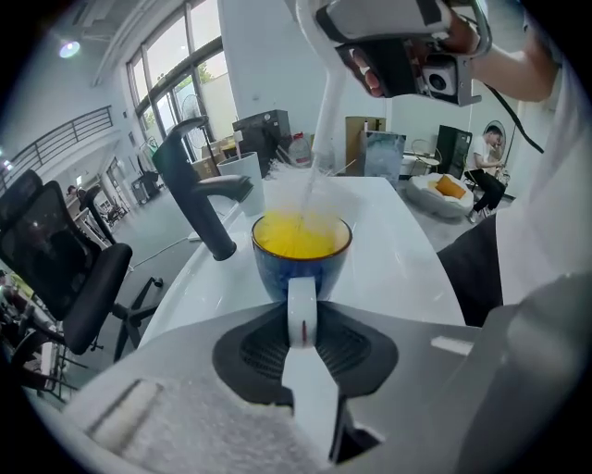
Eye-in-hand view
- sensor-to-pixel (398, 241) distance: 19.1 cm.
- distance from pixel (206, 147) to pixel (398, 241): 291.4 cm.
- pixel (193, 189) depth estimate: 13.3 cm.
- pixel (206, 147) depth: 196.5 cm.
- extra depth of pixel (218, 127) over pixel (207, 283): 195.5 cm.
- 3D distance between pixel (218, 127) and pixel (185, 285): 322.7 cm.
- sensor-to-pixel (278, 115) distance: 128.2 cm.
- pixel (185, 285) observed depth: 17.3 cm.
